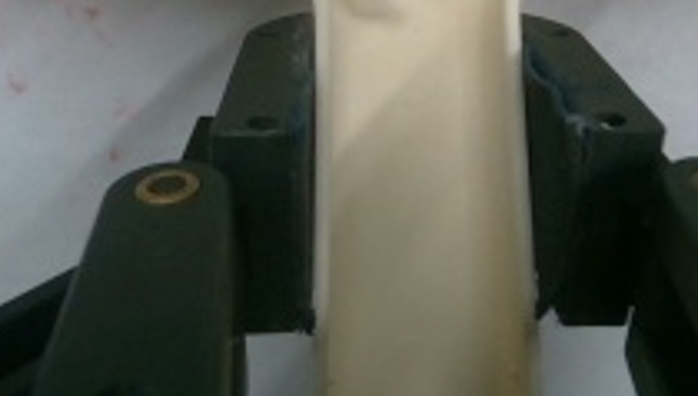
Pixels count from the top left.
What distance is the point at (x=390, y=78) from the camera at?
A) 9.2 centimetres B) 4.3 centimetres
A
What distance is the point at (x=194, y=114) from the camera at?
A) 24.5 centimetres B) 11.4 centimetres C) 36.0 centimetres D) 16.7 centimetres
B
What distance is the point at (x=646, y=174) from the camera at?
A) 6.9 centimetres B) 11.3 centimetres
A
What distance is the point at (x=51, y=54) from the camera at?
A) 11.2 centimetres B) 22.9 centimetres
A
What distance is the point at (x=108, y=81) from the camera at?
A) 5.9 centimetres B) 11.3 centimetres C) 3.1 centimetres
B
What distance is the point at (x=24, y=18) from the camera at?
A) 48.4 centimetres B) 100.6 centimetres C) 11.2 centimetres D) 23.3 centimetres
C
